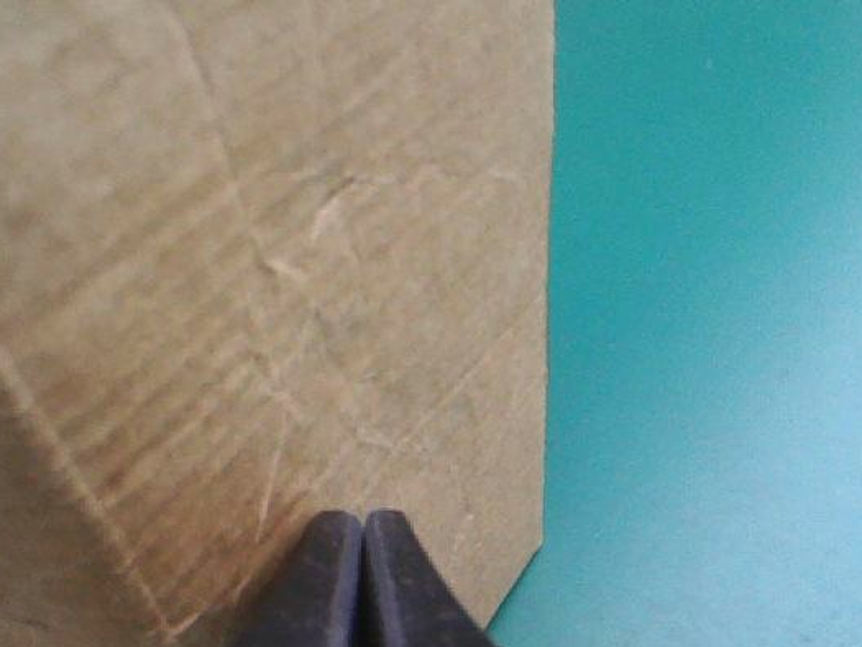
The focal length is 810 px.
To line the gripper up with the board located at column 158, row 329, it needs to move 2 cm to the left.
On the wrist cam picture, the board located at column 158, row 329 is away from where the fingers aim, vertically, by 5 cm up.
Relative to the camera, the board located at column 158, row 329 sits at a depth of 8 cm.
